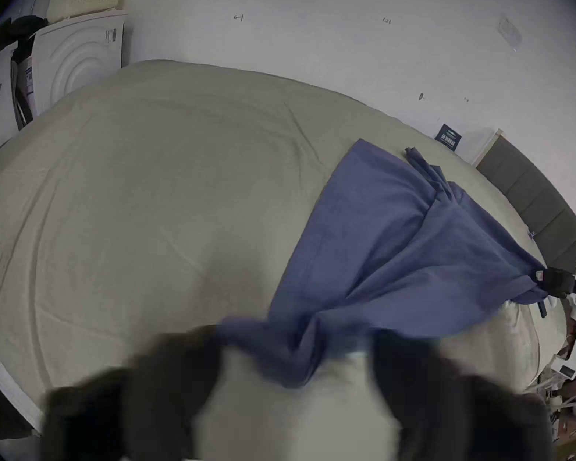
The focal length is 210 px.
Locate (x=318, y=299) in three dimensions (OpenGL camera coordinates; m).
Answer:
(0.023, -0.054, -0.156)

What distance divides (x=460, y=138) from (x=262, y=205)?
4.609ft

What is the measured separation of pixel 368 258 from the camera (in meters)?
0.195

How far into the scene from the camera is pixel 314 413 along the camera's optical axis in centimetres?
10.3

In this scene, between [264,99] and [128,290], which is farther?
[264,99]

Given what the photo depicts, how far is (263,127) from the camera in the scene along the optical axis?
0.317 metres

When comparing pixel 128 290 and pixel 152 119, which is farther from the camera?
pixel 152 119

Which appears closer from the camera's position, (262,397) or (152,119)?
(262,397)

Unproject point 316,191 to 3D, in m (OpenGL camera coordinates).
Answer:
(0.033, 0.046, -0.242)

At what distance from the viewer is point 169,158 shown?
218mm

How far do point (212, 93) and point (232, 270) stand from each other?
438mm

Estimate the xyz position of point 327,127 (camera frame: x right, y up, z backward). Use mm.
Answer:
(81, 219, -401)

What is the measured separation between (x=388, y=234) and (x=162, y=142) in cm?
31.2

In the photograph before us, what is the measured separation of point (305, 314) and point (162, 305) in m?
0.104

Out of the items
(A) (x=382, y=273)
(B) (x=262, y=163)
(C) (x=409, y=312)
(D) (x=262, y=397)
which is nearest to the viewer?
(D) (x=262, y=397)

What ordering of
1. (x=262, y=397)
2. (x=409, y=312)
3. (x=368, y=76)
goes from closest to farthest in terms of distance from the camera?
(x=262, y=397)
(x=409, y=312)
(x=368, y=76)

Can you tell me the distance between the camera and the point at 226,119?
1.016ft

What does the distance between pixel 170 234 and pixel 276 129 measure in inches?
9.80

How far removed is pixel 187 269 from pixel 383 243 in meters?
0.194

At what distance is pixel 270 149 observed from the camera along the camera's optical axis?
0.906ft

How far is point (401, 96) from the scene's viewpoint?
0.828 m

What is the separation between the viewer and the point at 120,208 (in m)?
0.160

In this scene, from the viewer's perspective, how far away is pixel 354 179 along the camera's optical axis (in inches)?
10.73
